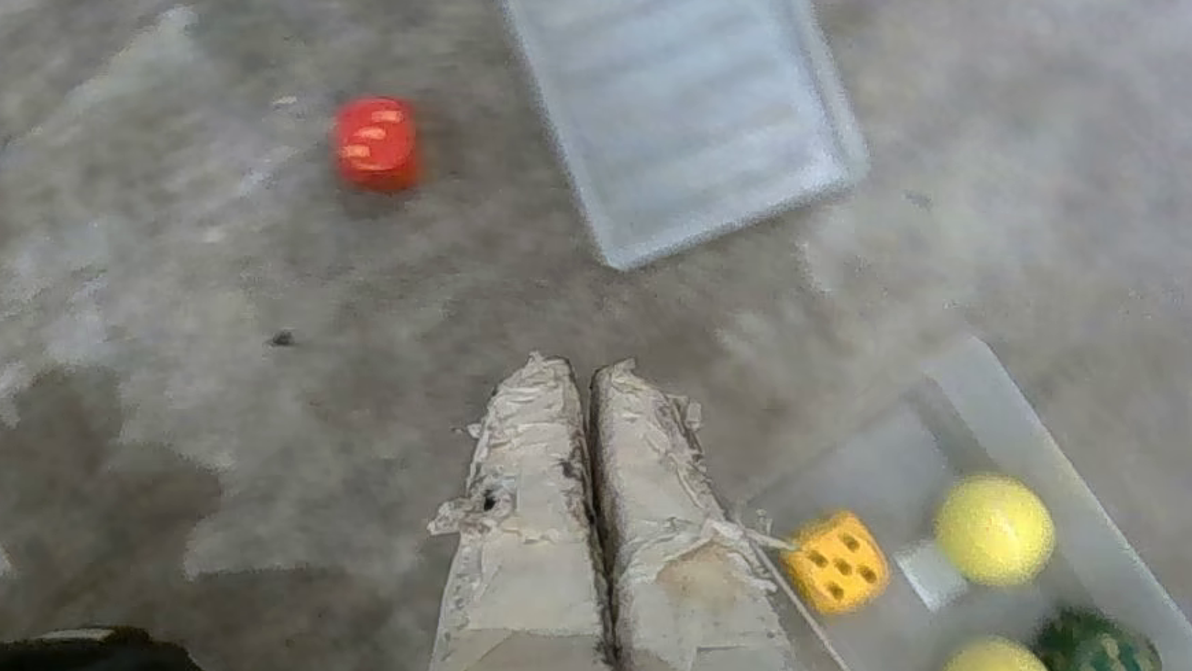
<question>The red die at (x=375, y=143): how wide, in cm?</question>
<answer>5.3 centimetres or so.</answer>
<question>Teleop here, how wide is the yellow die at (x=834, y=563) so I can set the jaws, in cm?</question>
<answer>roughly 5.4 centimetres</answer>
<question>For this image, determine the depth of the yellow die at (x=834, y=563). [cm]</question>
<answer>Close to 53.8 centimetres.</answer>
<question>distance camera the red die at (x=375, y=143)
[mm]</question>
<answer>Estimated at 555 millimetres.</answer>
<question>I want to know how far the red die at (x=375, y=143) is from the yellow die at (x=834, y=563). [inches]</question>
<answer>15.3 inches</answer>
